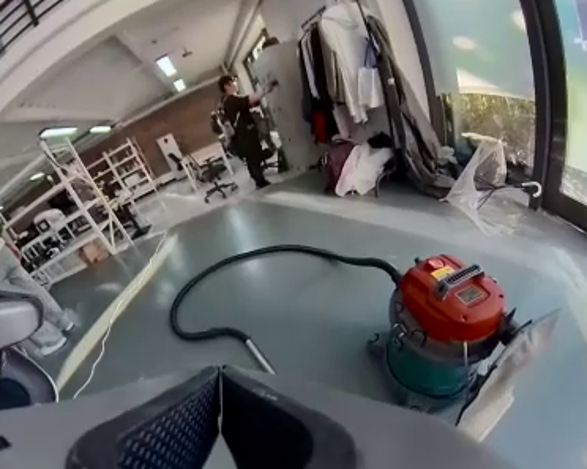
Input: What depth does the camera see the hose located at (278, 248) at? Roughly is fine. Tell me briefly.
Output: The depth is 1.7 metres.
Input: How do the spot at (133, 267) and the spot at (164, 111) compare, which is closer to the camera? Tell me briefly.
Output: The spot at (133, 267) is in front.
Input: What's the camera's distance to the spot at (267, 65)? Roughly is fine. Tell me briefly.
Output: Roughly 2.8 metres from the viewpoint.
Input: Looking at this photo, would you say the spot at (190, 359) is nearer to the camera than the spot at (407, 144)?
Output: yes
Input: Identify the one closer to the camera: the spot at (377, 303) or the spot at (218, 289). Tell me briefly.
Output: Pretty sure it's the spot at (377, 303).
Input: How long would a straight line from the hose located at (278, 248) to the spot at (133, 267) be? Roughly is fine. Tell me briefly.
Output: roughly 1.6 metres
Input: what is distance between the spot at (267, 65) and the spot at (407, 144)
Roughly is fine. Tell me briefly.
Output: 2.2 metres
